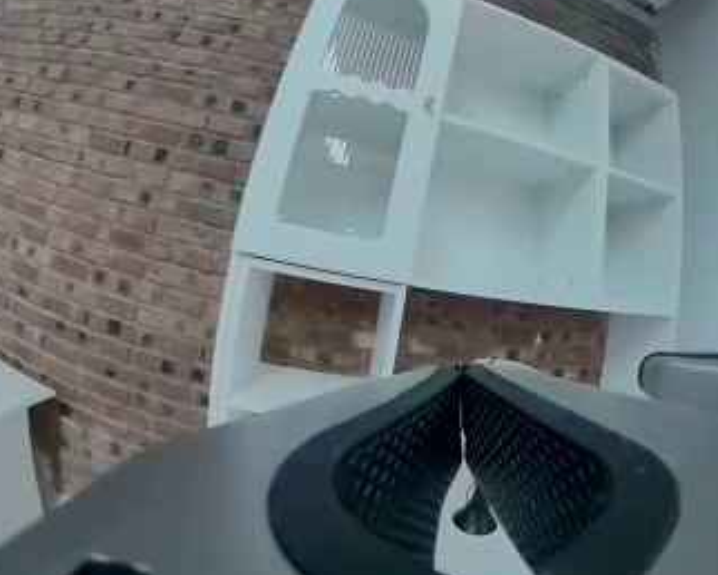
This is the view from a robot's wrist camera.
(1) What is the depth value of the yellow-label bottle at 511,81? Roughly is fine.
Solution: I can't tell, because I don't see any yellow-label bottle.
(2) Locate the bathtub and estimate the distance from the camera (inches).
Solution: No bathtub in view, so I can't say.
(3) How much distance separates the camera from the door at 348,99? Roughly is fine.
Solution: 21 inches
